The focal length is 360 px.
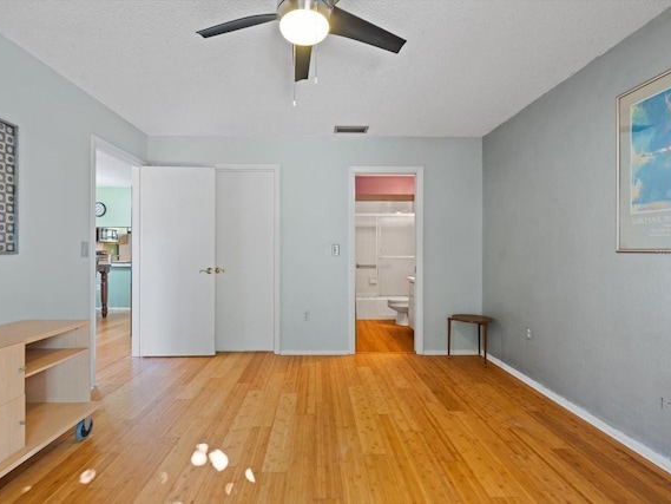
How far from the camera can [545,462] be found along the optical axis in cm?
200

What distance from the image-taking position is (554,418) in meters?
2.52

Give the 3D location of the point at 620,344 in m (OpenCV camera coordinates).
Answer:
(1.75, 0.56, 2.25)

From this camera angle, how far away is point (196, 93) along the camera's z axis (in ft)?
9.37

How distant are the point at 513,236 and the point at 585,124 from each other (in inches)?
46.1

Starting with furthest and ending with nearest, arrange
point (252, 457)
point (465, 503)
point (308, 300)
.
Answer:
point (308, 300) > point (252, 457) > point (465, 503)

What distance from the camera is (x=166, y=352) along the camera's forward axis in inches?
147

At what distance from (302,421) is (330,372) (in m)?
1.01

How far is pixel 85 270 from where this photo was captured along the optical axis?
282 cm

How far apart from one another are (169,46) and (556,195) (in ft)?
9.74

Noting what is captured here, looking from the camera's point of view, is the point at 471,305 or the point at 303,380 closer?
the point at 303,380

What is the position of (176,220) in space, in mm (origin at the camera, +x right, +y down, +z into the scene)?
(-1710, -342, 3745)

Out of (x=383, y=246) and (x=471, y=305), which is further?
(x=383, y=246)

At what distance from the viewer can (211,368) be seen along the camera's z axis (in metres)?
3.43

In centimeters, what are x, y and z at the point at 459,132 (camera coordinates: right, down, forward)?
(133, -128, 389)

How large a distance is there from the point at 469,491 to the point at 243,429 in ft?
4.47

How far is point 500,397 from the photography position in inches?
113

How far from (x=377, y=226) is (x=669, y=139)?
458 centimetres

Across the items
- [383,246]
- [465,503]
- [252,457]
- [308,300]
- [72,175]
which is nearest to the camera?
[465,503]

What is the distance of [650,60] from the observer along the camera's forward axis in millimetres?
2058

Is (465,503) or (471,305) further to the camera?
(471,305)

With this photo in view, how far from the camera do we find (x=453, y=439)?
2206 mm

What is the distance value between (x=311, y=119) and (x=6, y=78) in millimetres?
2252
